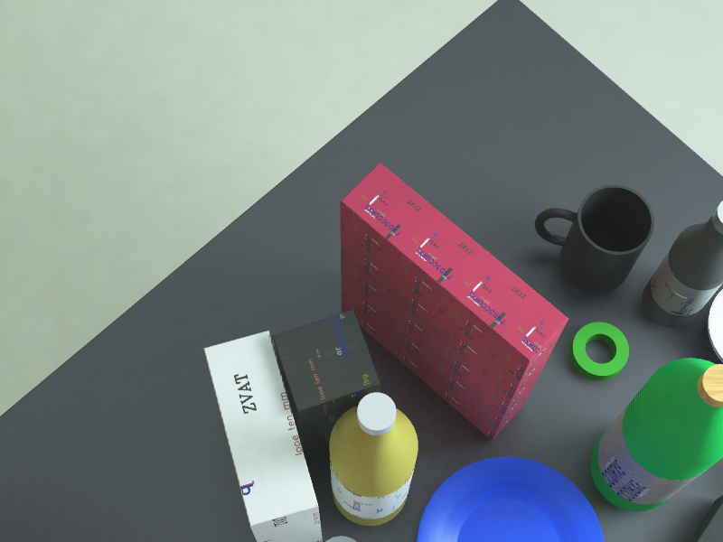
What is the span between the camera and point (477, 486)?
1218 mm

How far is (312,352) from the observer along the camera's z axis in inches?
41.59

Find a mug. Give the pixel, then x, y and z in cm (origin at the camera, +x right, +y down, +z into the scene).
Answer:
[609, 228], at (26.5, -4.5, 131.7)

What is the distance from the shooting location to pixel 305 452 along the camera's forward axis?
1.185 metres

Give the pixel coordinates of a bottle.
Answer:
(662, 436)

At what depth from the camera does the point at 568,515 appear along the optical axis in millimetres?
1209

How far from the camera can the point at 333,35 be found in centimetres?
237.1

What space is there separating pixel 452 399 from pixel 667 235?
30.5 cm

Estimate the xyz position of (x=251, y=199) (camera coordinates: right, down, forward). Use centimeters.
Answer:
(-20.0, -13.1, 224.6)

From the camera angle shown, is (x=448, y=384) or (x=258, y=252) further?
(x=258, y=252)

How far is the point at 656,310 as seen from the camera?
1270mm

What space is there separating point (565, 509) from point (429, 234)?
35.3 cm

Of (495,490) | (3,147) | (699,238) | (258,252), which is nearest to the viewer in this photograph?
(699,238)

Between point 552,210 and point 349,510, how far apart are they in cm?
35.9

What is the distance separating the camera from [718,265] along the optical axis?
1.145 metres

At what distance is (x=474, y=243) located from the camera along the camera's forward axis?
3.357 ft

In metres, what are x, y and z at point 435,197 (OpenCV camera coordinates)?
(0.080, -0.080, 1.342)

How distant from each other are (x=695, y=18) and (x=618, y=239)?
1.223 metres

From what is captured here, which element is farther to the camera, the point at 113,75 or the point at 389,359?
the point at 113,75
